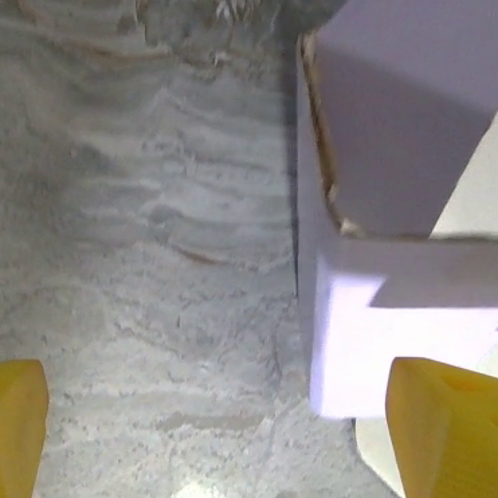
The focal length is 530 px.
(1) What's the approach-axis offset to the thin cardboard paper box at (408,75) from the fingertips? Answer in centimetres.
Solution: Around 4.0 centimetres forward.
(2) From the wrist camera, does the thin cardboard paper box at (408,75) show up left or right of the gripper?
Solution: Confirmed: right.
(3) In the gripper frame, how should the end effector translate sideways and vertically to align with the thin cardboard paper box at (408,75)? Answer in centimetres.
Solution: Move 4.0 centimetres right and 4.6 centimetres up.
